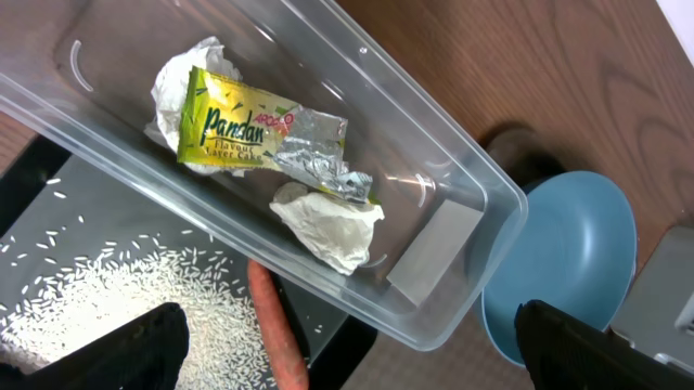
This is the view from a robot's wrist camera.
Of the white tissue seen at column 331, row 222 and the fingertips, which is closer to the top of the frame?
The white tissue seen at column 331, row 222.
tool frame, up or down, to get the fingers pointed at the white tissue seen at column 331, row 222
Down.
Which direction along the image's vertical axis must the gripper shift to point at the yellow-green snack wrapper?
Up.
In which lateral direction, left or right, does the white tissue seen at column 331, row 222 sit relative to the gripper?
Left.
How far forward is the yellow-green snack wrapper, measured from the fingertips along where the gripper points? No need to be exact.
15 cm.
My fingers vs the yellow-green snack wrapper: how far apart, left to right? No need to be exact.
7 cm left.
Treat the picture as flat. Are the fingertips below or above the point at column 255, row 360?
Above.
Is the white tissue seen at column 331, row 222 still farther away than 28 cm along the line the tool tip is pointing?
No.
